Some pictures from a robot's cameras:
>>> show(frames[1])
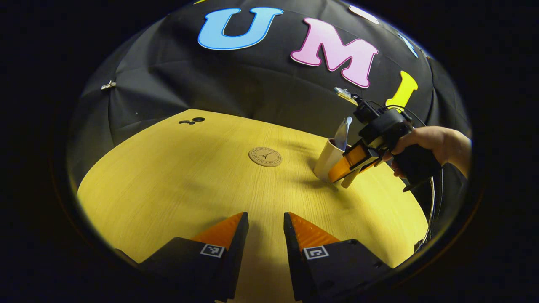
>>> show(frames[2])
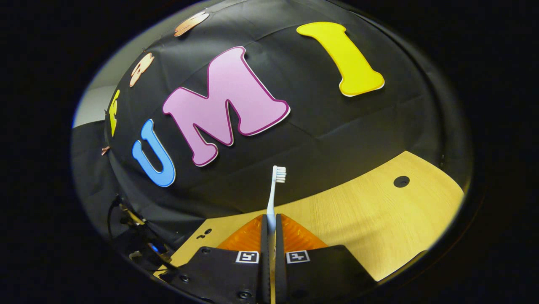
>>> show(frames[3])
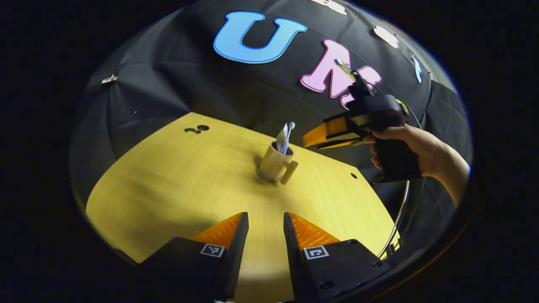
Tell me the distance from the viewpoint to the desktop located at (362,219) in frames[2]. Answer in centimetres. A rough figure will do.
Close to 24 cm.
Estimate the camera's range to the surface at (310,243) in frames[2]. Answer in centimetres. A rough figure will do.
Around 8 cm.
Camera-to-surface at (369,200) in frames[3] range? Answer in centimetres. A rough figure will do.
It's 53 cm away.
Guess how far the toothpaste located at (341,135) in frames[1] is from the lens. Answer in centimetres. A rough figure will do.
30 cm from the camera.
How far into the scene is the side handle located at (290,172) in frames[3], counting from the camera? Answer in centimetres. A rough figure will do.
It's 36 cm away.
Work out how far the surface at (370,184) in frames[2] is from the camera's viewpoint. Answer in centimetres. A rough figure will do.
About 33 cm from the camera.
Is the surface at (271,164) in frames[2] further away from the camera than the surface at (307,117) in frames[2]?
yes
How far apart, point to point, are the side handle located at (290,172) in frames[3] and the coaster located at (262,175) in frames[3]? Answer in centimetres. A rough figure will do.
Just about 9 cm.
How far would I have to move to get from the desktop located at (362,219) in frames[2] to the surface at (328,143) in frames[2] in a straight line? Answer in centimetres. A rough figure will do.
Straight line: 25 cm.
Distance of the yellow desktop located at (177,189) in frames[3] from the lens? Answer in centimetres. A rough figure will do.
Depth: 24 cm.
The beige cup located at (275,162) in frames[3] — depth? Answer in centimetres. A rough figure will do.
37 cm, roughly.
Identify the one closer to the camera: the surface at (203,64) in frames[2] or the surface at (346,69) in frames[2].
The surface at (346,69) in frames[2].
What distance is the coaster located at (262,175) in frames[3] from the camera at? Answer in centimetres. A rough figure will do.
About 40 cm from the camera.
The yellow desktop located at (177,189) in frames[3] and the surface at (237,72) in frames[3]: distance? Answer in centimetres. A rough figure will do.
It comes to 49 cm.
